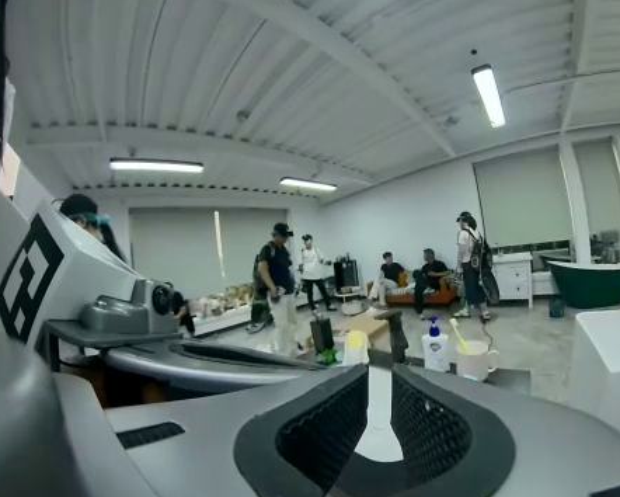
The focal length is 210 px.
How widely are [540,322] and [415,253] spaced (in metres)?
2.584

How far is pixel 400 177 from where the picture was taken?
406.4 centimetres

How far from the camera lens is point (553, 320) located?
1.290 meters

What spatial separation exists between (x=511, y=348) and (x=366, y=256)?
360.1 cm

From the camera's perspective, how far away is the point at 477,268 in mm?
2009

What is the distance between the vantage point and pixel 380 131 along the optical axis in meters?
2.730

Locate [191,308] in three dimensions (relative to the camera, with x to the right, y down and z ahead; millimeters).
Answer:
(-2296, 1076, 3939)

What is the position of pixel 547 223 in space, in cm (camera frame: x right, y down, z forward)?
(367.3, -48.8, 199.0)

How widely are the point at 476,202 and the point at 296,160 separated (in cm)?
317.9

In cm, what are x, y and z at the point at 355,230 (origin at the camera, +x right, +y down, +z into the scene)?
(106.2, -42.6, 494.4)

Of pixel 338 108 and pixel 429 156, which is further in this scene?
pixel 429 156

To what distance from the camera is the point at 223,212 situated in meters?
4.628

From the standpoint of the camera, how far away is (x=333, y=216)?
5471 mm

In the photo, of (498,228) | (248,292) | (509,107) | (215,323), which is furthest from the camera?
(248,292)

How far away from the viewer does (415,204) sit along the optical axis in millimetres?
3813

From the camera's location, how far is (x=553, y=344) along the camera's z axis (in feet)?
3.210

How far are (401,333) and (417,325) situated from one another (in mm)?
2433

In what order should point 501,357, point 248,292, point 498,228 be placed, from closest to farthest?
point 501,357 < point 498,228 < point 248,292

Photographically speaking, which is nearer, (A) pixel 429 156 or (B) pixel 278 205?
(A) pixel 429 156

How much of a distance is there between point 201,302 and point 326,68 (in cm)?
417.9

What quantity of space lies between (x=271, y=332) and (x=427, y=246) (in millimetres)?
3280

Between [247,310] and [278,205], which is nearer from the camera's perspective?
[247,310]

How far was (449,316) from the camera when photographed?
2469 millimetres
